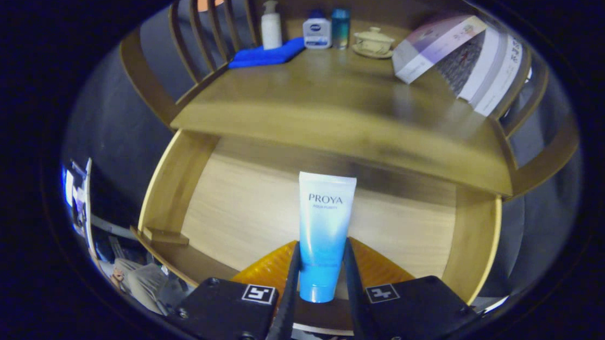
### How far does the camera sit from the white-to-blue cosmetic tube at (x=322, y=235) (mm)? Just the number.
118

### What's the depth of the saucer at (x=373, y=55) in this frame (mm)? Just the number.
247

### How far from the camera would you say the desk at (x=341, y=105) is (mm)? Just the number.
190

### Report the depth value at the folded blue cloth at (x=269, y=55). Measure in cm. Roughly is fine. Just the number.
27

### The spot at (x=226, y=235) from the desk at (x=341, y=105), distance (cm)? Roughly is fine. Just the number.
28

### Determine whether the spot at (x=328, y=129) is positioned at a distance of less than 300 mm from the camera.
Yes

